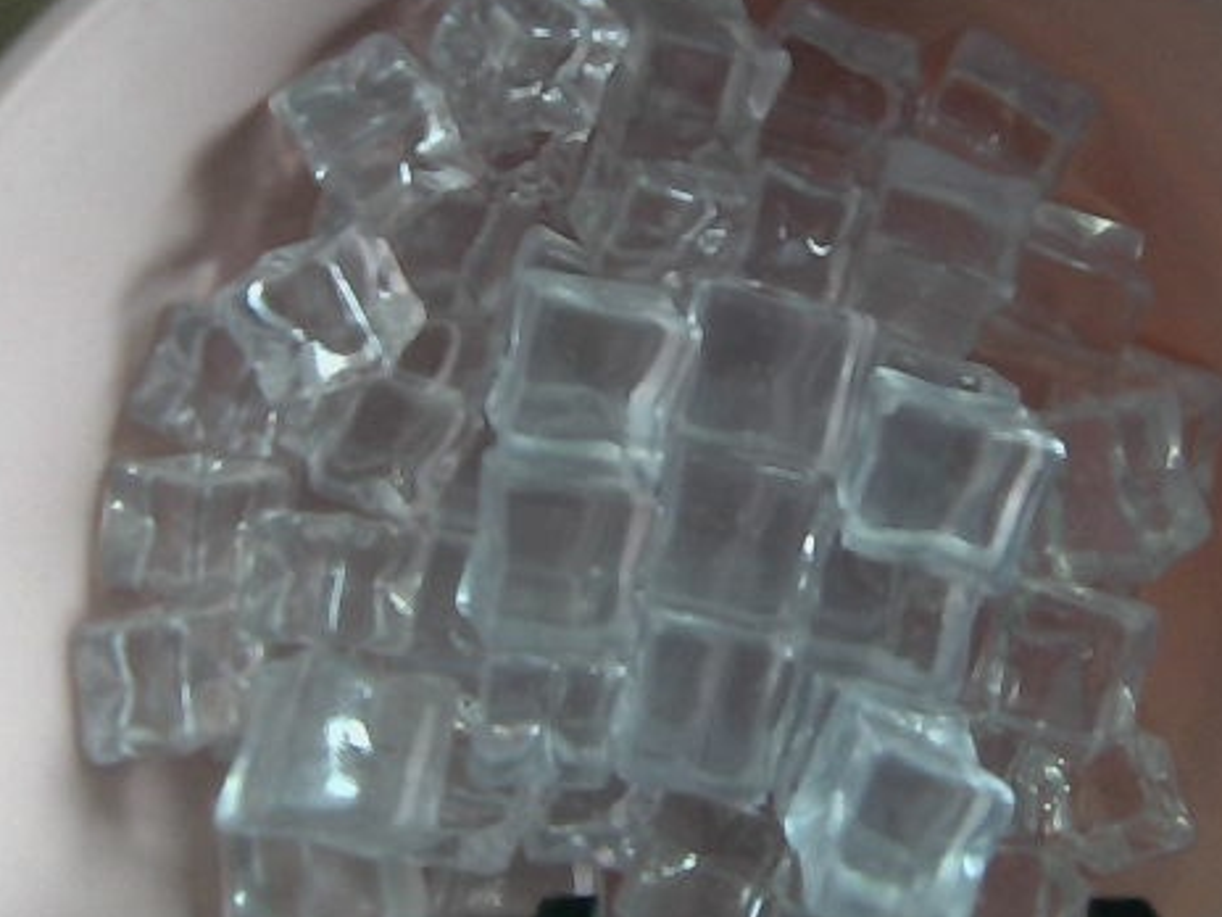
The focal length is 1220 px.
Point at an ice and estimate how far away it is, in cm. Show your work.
Position in the image: (164, 667)
Opposite edges: (78, 690), (248, 674)
Span in pixels = √((248 - 78)² + (690 - 674)²) = 171 px
True span ≈ 2.2 cm
Depth = focal length · true span / span in pixels = 1220 · 2.2 / 171 = 15.7 cm
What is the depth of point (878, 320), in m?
0.18
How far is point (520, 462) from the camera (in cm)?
16.6
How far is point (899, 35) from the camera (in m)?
0.18
